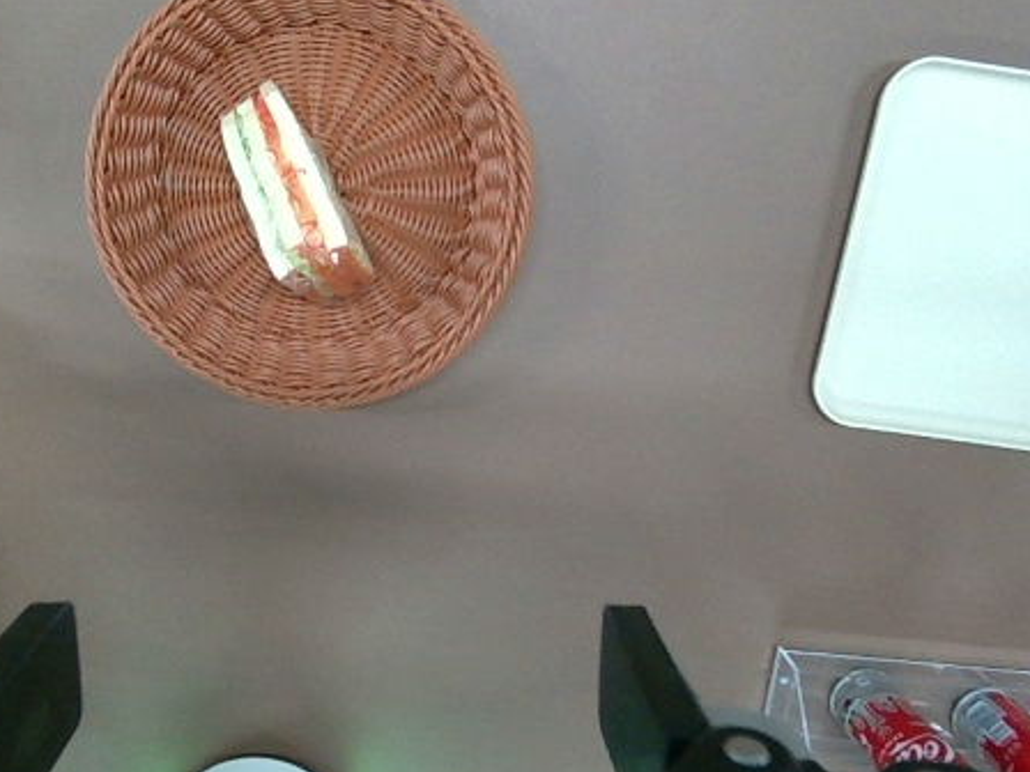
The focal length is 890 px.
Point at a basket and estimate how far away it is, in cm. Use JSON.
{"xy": [394, 86], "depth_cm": 60.6}
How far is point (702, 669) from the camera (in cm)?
70.7
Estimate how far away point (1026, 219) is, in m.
0.631
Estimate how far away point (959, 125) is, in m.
0.618
